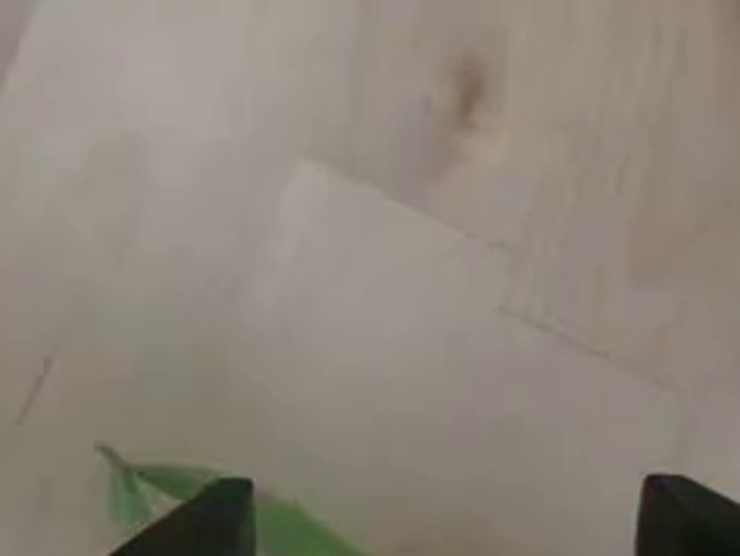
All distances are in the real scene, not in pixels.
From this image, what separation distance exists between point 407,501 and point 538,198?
0.061 metres

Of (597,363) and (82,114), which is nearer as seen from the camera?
(82,114)

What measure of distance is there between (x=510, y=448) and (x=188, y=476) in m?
0.062

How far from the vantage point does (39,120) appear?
152mm

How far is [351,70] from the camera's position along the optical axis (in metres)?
0.172

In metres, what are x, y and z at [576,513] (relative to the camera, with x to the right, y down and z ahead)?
(0.040, 0.047, 0.198)

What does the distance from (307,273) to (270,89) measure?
0.031 m

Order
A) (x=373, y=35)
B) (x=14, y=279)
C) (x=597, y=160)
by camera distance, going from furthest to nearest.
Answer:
1. (x=597, y=160)
2. (x=373, y=35)
3. (x=14, y=279)

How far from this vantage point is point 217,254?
164 mm

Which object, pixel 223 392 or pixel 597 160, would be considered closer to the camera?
pixel 223 392

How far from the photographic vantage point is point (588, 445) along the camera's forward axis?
19.8cm

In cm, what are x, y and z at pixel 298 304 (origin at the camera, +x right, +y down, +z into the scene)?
(-1.2, 0.5, 17.1)

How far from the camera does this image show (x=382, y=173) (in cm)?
17.6

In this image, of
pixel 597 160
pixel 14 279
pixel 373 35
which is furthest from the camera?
pixel 597 160

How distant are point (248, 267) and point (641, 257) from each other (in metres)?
0.081

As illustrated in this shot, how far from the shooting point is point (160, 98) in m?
0.159

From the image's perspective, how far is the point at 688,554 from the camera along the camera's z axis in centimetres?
9.2

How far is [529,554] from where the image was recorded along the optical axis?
0.635 feet

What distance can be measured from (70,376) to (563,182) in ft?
0.315

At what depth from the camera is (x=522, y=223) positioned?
0.188 metres

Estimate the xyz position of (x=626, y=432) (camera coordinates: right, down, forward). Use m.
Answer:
(0.051, 0.031, 0.201)

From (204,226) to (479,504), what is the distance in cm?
7.4
